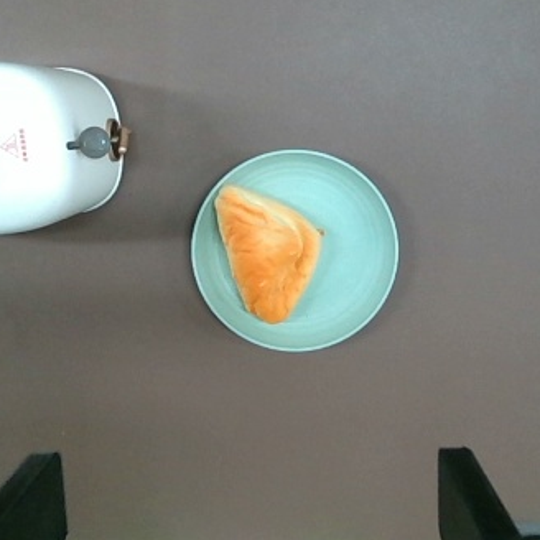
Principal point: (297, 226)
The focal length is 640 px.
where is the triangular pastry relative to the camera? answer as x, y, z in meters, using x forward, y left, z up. (0.586, 0.021, -0.015)
